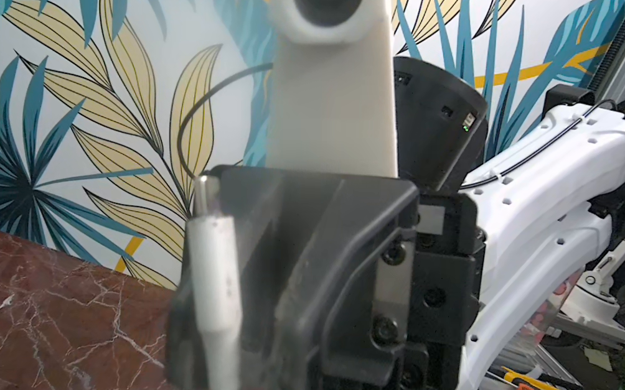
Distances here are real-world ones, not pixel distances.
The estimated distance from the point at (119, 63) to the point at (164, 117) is 9.5 cm.
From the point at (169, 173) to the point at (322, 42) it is 54.1 cm.
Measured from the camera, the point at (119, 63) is 57.5 cm away.
